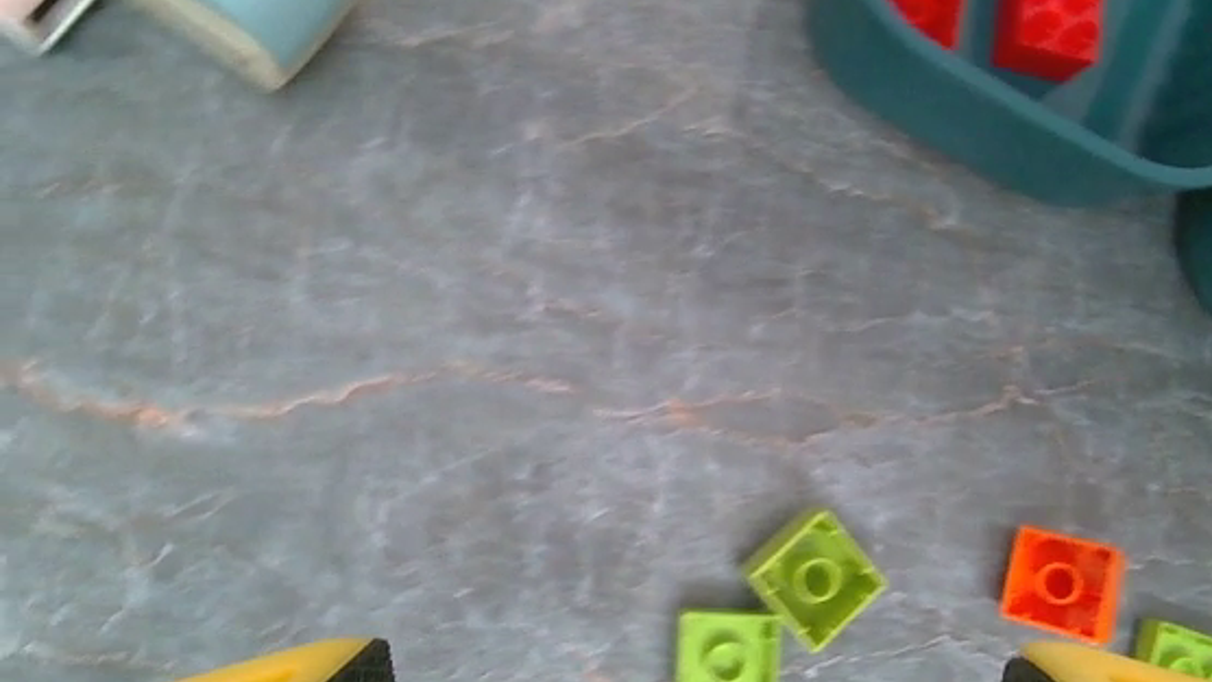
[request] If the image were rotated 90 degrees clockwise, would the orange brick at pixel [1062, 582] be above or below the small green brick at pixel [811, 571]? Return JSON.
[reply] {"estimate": "below"}
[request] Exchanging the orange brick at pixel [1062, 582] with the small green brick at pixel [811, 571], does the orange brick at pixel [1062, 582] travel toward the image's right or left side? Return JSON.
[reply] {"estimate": "left"}
